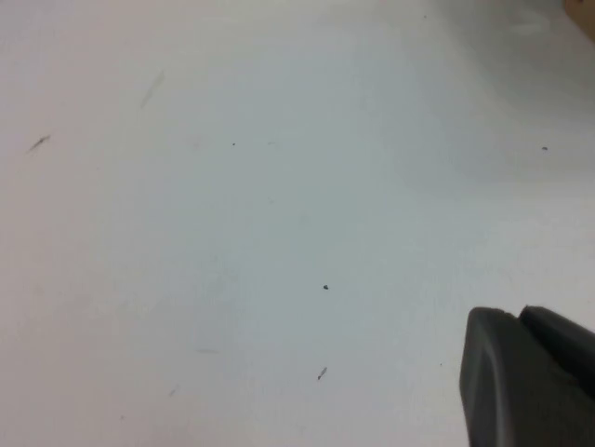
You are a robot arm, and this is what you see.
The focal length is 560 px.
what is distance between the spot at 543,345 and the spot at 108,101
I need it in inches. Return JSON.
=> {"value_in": 17.5}
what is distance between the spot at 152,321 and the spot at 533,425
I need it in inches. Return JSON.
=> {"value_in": 9.6}
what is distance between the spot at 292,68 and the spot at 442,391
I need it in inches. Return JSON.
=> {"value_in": 12.5}
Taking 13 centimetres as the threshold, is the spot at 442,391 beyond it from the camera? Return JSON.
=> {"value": true}
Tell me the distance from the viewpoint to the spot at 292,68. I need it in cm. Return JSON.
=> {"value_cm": 47.1}
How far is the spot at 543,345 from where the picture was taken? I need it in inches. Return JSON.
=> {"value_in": 3.7}
